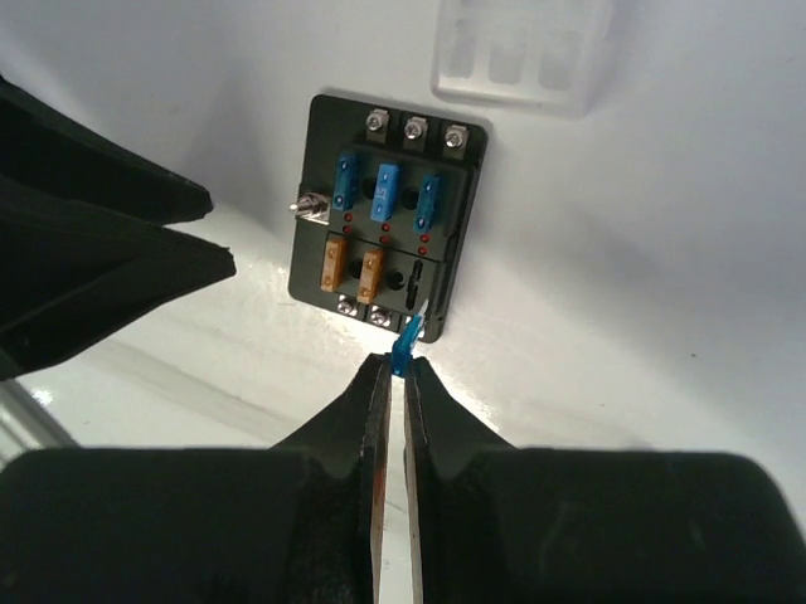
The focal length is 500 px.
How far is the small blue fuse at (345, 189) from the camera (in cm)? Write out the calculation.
True size ≈ 1.9 cm
Edge pixels: (343, 209), (349, 154)
Size in pixels = √((349 − 343)² + (209 − 154)²) = 55 px
Distance = focal length × true size / size in pixels = 500 × 1.9 / 55 = 17.3 cm
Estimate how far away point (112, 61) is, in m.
0.23
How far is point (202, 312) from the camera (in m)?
0.25
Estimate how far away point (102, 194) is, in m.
0.20
